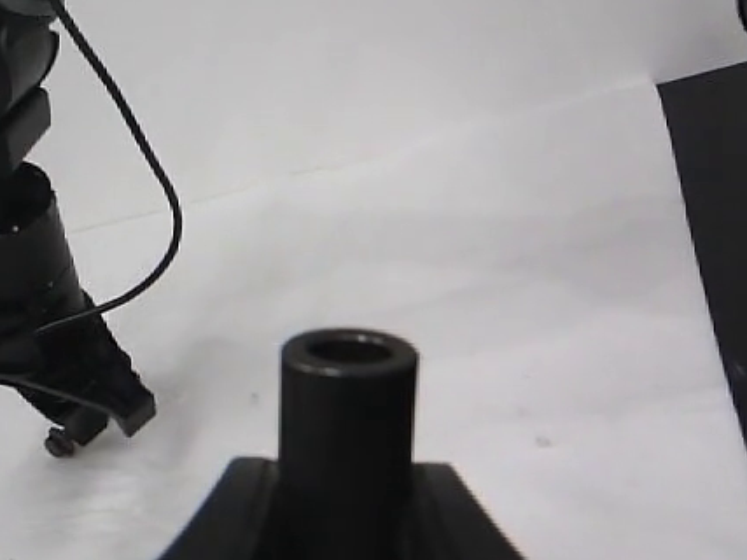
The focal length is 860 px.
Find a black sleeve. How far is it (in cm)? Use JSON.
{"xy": [350, 445], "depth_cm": 10.3}
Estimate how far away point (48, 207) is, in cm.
40.5
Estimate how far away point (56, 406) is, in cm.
47.7
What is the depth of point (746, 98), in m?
0.566
